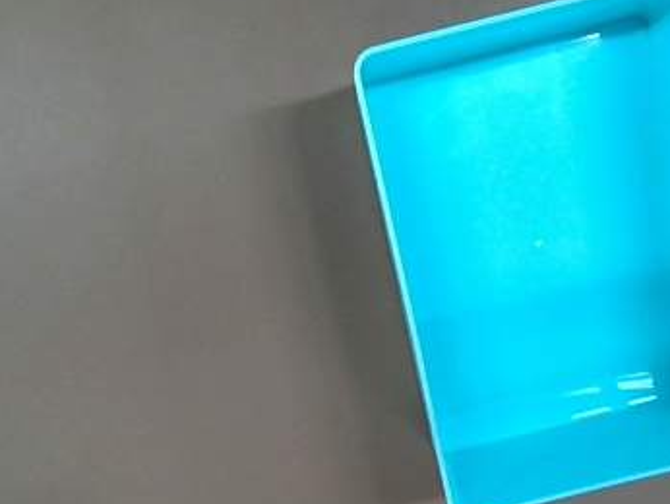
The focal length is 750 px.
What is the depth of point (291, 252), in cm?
57.9
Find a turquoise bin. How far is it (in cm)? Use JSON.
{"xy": [570, 233], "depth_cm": 58.0}
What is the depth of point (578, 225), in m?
0.579
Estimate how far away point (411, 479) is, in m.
0.623
